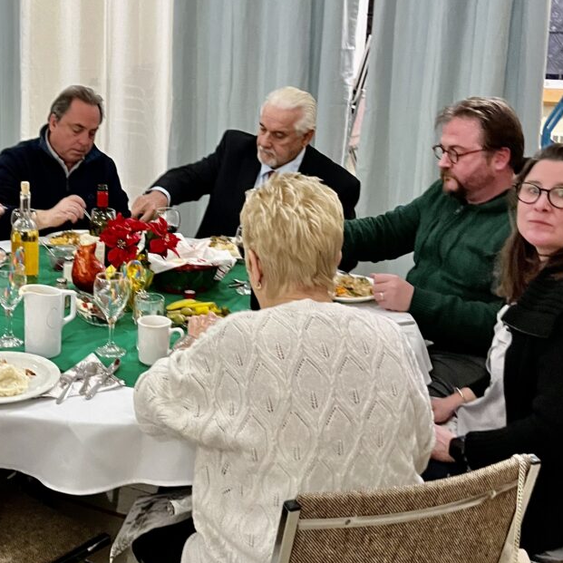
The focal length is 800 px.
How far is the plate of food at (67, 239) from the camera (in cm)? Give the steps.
Endpoints: (40, 238), (88, 232)
Real size ~ 16.8 cm
Size in pixels = sqrt((88 - 40)**2 + (238 - 232)**2) = 48 px
Distance from the camera = focal length * real size / size in pixels = 800 * 16.8 / 48 = 280.0 cm
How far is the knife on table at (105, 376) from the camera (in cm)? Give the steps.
Endpoints: (119, 359), (86, 399)
Real size ~ 11.3 cm
Size in pixels = sqrt((119 - 86)**2 + (399 - 359)**2) = 52 px
Distance from the camera = focal length * real size / size in pixels = 800 * 11.3 / 52 = 173.8 cm
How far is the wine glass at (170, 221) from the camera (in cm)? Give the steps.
Endpoints: (161, 209), (178, 232)
Real size ~ 9.9 cm
Size in pixels = sqrt((178 - 161)**2 + (232 - 209)**2) = 29 px
Distance from the camera = focal length * real size / size in pixels = 800 * 9.9 / 29 = 273.1 cm
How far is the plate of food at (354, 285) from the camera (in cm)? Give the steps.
Endpoints: (334, 288), (372, 288)
Real size ~ 11.3 cm
Size in pixels = 372 - 334 = 38 px
Distance from the camera = focal length * real size / size in pixels = 800 * 11.3 / 38 = 237.9 cm
